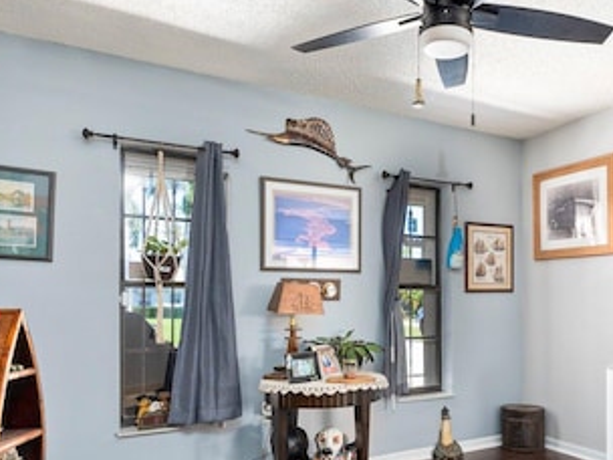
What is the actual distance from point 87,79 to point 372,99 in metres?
1.75

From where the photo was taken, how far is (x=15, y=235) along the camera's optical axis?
339cm

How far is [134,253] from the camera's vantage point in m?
3.69

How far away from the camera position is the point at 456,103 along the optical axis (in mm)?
4069

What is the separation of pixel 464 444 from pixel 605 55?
3027mm

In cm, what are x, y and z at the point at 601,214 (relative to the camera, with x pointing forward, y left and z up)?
(390, -221, 13)

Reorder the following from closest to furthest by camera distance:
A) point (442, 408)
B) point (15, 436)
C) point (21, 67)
1. point (15, 436)
2. point (21, 67)
3. point (442, 408)

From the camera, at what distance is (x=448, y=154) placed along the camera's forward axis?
4.54 m

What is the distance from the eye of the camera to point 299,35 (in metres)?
3.22

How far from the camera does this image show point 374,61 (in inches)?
137

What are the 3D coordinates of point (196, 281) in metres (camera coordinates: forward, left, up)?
(3.60, 0.63, -0.33)

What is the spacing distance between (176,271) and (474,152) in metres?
2.56

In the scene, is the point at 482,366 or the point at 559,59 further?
the point at 482,366

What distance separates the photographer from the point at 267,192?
391 cm

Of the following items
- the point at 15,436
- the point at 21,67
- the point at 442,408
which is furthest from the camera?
the point at 442,408

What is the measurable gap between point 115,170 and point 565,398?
3.59 metres

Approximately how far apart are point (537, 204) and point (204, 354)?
2927mm

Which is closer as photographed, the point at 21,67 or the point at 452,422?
the point at 21,67

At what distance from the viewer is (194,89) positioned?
3832mm

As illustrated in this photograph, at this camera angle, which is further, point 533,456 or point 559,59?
point 533,456

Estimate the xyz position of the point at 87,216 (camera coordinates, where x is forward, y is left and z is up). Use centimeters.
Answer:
(353, 119, 5)

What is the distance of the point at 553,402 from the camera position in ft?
13.9

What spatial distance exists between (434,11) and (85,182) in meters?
2.29
